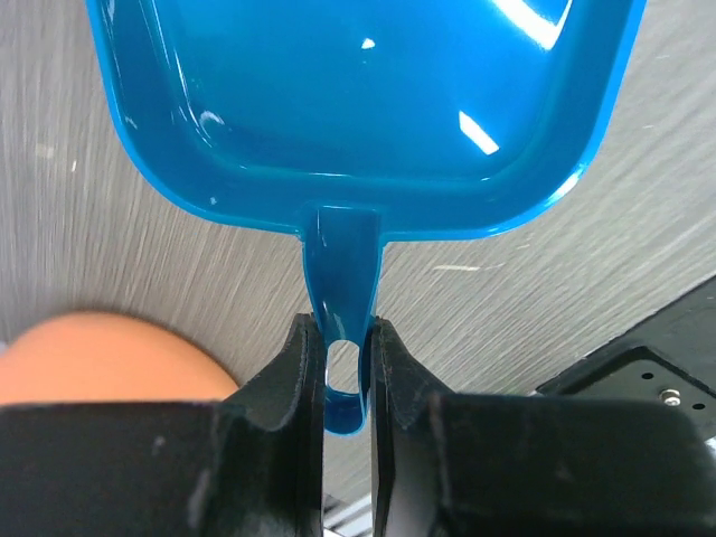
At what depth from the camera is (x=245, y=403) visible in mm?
75

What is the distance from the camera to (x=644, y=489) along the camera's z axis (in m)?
0.03

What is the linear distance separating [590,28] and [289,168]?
0.252 feet

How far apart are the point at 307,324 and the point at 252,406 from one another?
5.5 cm

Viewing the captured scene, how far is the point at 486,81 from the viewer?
104 mm

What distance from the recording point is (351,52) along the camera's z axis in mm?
106

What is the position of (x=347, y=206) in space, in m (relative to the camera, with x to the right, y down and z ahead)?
(-0.003, -0.016, 0.112)

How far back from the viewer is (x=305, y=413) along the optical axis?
0.230ft

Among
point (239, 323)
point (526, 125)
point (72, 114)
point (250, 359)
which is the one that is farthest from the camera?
point (250, 359)

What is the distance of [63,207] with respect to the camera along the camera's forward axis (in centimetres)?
27.4

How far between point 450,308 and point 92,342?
0.789 feet

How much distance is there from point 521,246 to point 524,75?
0.14m

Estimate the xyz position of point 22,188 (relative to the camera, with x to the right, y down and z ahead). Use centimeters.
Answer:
(-21.0, -5.2, 27.1)

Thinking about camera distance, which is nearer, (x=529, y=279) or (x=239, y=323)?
(x=529, y=279)

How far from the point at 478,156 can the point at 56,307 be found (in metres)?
0.36

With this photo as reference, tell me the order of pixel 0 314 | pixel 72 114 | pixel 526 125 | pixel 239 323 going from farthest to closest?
pixel 0 314 > pixel 239 323 > pixel 72 114 > pixel 526 125

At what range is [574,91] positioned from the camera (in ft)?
0.31

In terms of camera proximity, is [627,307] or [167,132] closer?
[167,132]

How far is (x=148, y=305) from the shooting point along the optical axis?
1.043 feet

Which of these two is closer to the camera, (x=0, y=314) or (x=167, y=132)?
(x=167, y=132)

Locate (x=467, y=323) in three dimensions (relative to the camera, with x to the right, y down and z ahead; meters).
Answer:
(0.065, 0.032, 0.265)

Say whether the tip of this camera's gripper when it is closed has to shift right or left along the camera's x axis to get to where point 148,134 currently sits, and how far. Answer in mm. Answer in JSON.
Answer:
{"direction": "left", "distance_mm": 49}

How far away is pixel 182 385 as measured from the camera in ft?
1.00

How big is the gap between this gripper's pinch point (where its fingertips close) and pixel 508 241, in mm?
114

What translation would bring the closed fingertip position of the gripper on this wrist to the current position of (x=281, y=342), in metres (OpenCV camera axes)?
(-0.052, 0.033, 0.163)

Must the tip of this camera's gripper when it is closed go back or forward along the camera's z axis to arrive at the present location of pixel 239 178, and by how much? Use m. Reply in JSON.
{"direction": "back", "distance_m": 0.029}

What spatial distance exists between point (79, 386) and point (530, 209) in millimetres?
285
